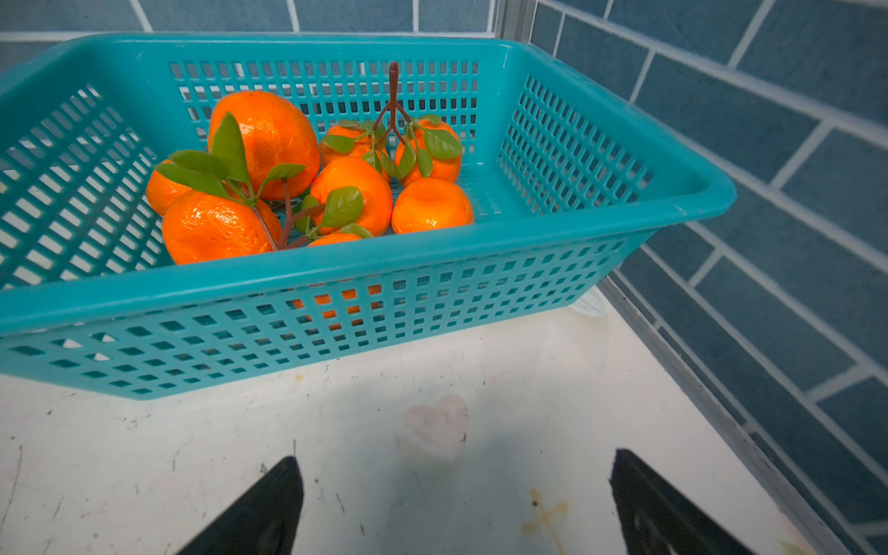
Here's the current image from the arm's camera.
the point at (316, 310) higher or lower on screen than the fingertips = higher
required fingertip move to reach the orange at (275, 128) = 11.6 cm left, then 8.3 cm up, then 16.5 cm forward
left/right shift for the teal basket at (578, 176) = 10.0 cm right
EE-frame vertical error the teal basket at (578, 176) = 5.1 cm up
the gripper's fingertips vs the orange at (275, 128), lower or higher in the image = lower
